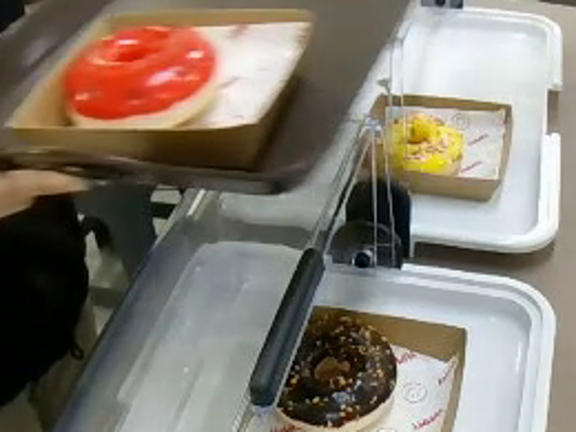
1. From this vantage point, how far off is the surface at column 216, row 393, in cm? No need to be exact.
Roughly 57 cm.
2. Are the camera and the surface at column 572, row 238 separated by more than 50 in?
no
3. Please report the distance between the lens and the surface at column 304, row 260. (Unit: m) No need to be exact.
Maybe 0.40 m.
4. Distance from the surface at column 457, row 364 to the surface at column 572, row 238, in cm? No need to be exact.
Best guess: 20 cm.
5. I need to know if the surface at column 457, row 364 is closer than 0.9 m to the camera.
yes
